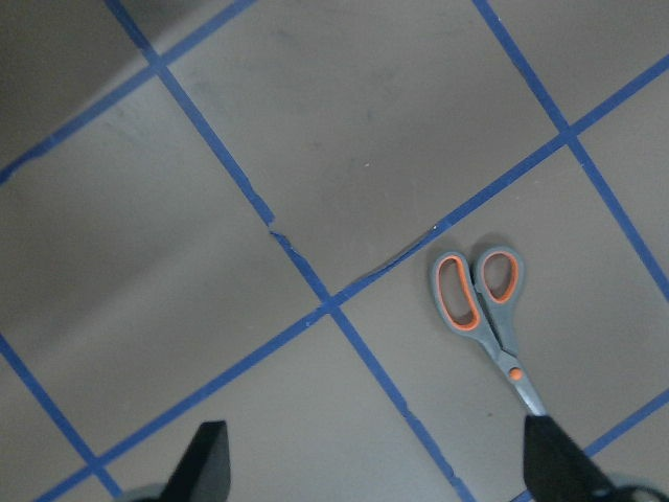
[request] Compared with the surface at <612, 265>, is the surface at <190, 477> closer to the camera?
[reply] Yep.
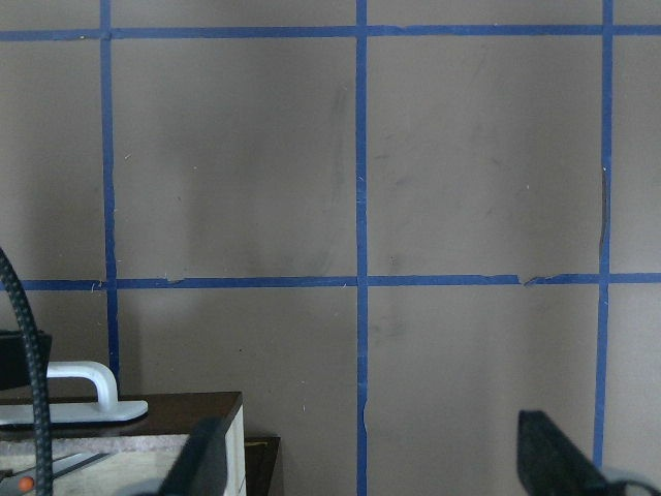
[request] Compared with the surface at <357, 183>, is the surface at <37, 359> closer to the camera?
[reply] Yep.
